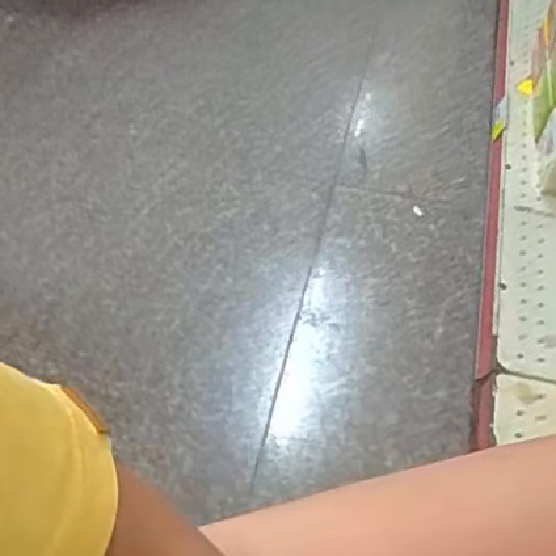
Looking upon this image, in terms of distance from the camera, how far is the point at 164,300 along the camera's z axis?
1082mm

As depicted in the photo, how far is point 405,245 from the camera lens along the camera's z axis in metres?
1.183

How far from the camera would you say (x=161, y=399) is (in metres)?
0.992

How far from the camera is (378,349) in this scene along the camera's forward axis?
104.6cm

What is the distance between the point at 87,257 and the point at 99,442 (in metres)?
0.897

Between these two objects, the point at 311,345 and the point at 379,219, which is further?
the point at 379,219

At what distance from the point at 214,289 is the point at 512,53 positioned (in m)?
0.596

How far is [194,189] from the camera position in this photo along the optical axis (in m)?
1.280

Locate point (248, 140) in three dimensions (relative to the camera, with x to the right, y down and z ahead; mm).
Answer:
(-54, -253, 1376)

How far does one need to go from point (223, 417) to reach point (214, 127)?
678mm

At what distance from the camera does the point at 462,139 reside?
4.365 feet

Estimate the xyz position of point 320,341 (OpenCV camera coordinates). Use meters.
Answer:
(0.060, 0.089, 1.059)

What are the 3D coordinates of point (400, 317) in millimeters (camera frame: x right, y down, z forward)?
(178, 58, 1085)

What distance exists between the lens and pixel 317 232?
1.180 metres

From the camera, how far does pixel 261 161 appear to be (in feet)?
4.281

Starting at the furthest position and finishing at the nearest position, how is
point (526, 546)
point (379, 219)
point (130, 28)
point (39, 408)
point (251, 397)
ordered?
point (130, 28) > point (379, 219) > point (251, 397) > point (526, 546) > point (39, 408)

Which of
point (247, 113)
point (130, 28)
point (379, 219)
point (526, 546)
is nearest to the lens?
point (526, 546)

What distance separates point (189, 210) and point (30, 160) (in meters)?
0.281

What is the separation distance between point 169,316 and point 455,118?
665 mm

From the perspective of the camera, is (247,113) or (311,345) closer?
(311,345)

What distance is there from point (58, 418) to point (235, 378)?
74.3 cm

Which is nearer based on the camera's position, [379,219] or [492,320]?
[492,320]

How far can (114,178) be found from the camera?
1.273 m
